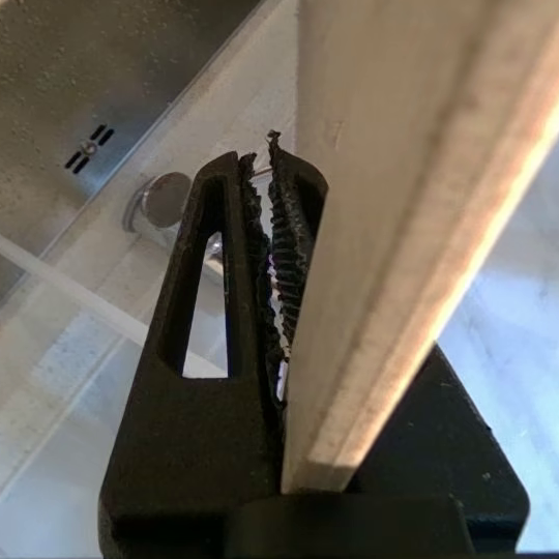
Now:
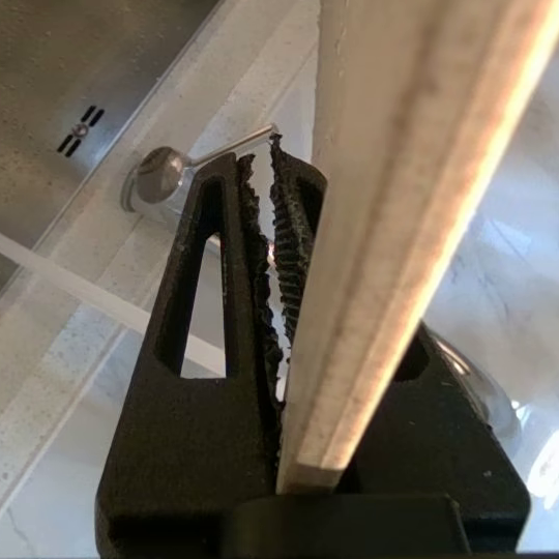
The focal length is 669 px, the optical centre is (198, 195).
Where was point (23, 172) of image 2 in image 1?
[29, 185]
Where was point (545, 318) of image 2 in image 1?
[523, 363]
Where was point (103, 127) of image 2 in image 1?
[111, 148]
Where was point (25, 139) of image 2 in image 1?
[32, 152]
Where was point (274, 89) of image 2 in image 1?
[276, 122]
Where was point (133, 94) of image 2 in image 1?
[143, 117]
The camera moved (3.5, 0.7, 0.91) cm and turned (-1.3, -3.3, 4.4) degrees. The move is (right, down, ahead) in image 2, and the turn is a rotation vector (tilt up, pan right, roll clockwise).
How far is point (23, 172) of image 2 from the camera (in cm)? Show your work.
Same point in image 1: (29, 185)
Lens distortion: small
Without the rotation = (29, 185) rotated by (1.3, 3.3, -4.4) degrees = (69, 181)
Shift in x = 69 - 23 = 46 px
Pixels from centre = 69 - 198 = -129 px
Depth = (focal length · move right - pixels from centre · move ahead) / shift = (669 · 3.5 - (-129) · 0.91) / 46 = (2341.5 - (-117.39)) / 46 = 2458.89 / 46 = 53.5 cm
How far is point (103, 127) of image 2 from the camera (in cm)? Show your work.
Same point in image 1: (111, 148)
Lens distortion: small
Without the rotation = (111, 148) rotated by (1.3, 3.3, -4.4) degrees = (146, 138)
Shift in x = 146 - 103 = 43 px
Pixels from centre = 146 - 198 = -52 px
Depth = (focal length · move right - pixels from centre · move ahead) / shift = (669 · 3.5 - (-52) · 0.91) / 43 = (2341.5 - (-47.32)) / 43 = 2388.82 / 43 = 55.6 cm
